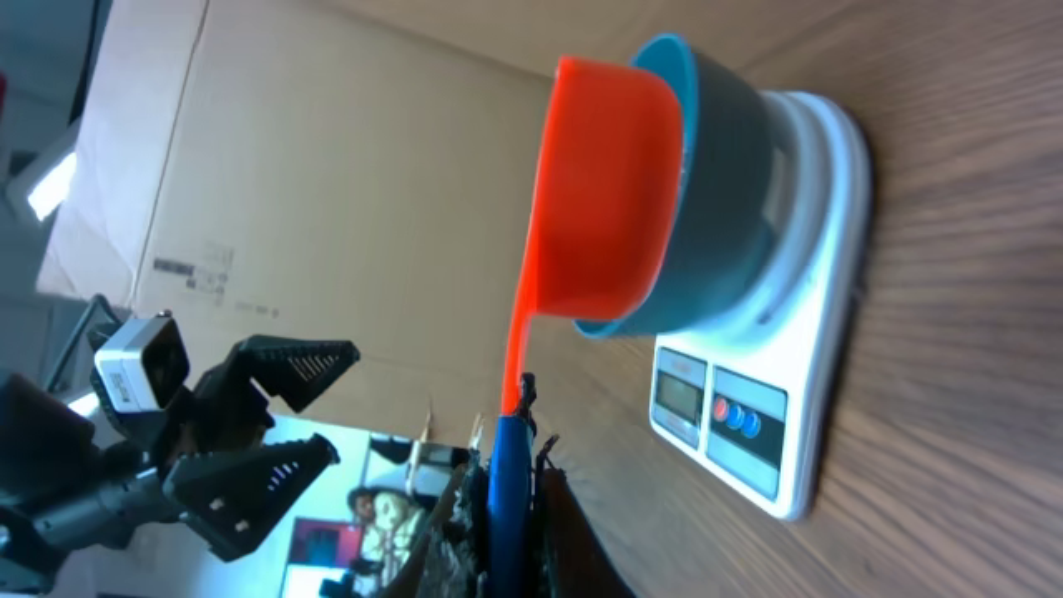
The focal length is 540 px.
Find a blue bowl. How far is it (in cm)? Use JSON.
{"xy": [721, 240], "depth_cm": 24.1}
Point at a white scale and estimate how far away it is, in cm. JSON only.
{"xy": [743, 367], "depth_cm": 29.3}
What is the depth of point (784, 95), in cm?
28.0
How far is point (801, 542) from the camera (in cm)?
25.7
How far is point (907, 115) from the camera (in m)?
0.250
